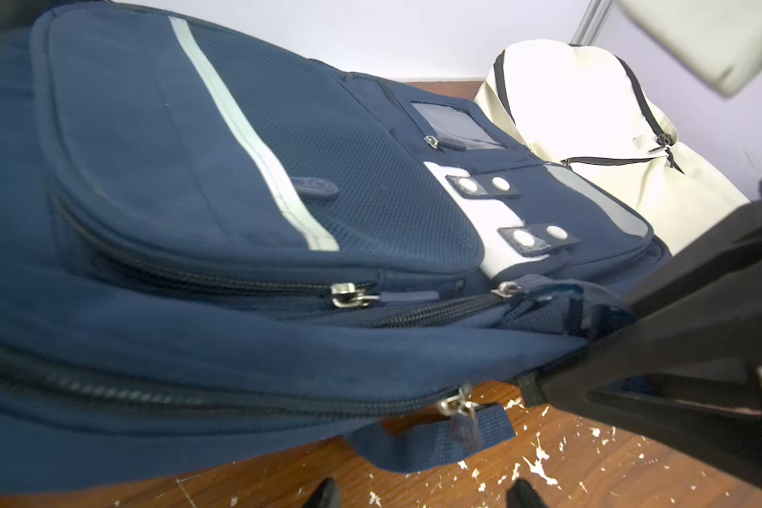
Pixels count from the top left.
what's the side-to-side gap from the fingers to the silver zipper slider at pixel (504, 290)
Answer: right by 3.3cm
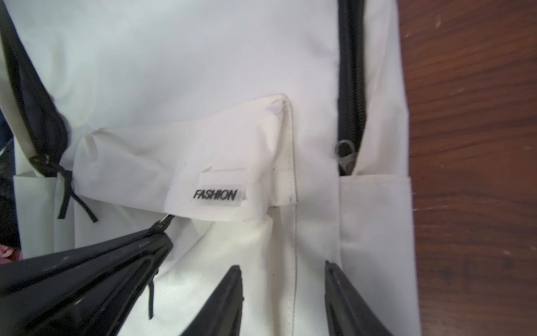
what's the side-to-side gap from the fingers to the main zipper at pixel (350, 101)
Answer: right by 4.6cm
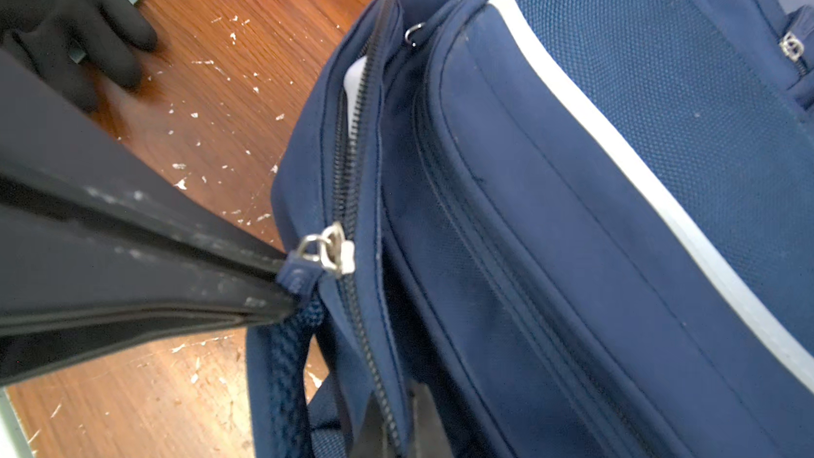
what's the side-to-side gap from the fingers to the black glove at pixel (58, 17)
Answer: left by 23.0cm
